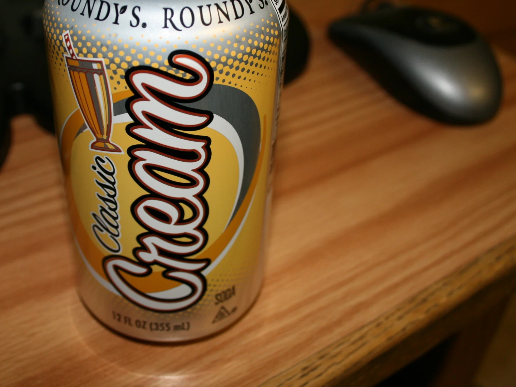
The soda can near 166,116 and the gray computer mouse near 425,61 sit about 178 millimetres from each other.
